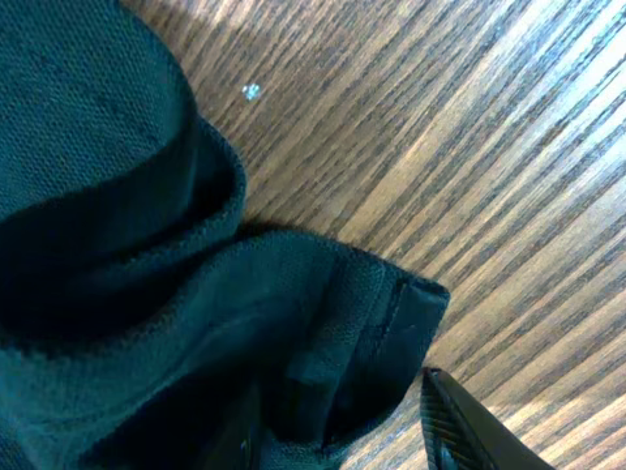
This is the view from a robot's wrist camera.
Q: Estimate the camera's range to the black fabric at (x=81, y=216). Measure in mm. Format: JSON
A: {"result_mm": 72}
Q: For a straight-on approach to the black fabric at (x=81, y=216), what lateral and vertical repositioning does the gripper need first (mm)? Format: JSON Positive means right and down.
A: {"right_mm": -46, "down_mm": -44}
